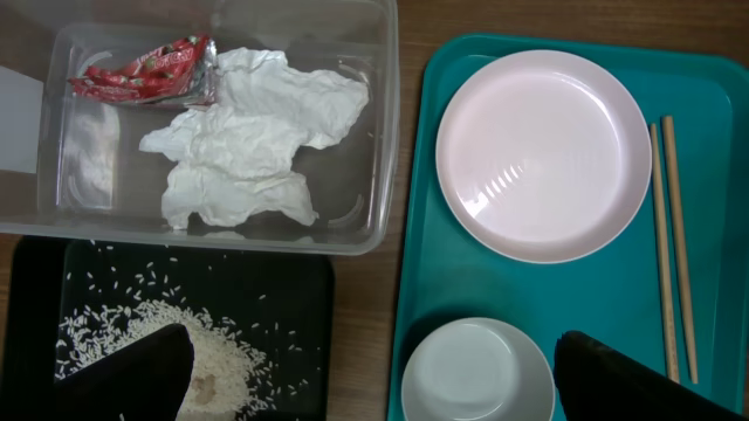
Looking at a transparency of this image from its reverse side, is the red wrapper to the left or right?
right

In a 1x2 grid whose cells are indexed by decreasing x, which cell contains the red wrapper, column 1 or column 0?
column 1

